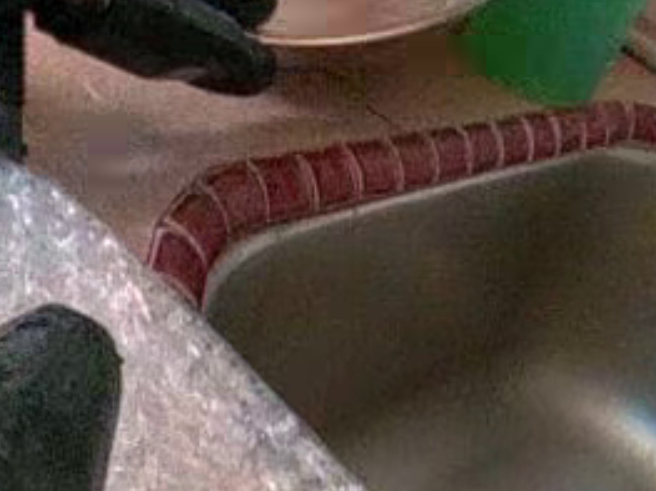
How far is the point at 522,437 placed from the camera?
45.4cm

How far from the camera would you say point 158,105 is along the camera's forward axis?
0.295m

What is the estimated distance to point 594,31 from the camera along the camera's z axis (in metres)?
0.381

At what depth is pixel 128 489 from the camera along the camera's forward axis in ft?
0.507

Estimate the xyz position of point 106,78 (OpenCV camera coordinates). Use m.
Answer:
(-0.065, -0.049, 0.299)

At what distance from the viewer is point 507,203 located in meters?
0.381

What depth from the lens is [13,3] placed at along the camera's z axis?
0.222 meters

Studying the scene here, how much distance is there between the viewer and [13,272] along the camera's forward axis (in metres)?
0.188

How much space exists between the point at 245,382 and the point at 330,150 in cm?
13.9

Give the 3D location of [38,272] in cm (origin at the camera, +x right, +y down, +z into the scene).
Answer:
(-5.5, 0.5, 19.1)

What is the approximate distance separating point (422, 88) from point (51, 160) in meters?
0.159

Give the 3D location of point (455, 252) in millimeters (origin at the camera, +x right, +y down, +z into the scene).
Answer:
(48, 3, 374)

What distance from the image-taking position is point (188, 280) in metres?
0.246

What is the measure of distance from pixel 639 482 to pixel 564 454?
1.51 inches

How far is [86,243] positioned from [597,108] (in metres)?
0.270

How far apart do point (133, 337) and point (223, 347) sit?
0.017 meters

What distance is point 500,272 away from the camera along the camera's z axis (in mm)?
412
